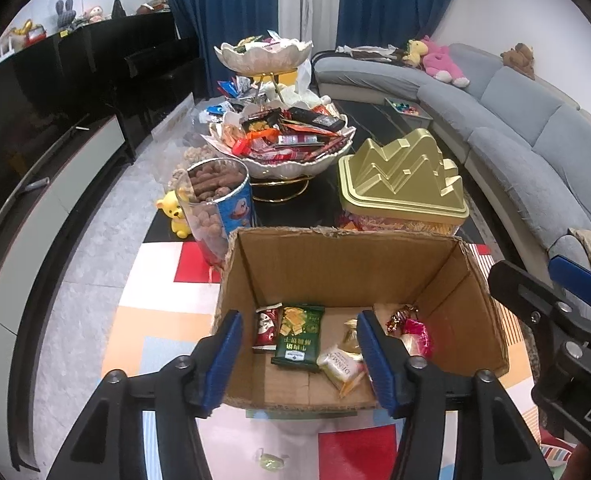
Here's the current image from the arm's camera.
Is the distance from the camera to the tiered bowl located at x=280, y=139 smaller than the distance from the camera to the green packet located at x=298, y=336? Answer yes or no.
No
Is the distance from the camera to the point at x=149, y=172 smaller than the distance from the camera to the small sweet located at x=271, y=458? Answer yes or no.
No
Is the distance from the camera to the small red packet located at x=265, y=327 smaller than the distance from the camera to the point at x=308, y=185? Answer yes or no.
Yes
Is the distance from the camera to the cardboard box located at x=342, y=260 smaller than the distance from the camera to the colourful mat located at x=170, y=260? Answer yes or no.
Yes
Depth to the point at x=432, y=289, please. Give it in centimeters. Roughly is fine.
27 cm
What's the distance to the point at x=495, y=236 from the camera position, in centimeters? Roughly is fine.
95 cm
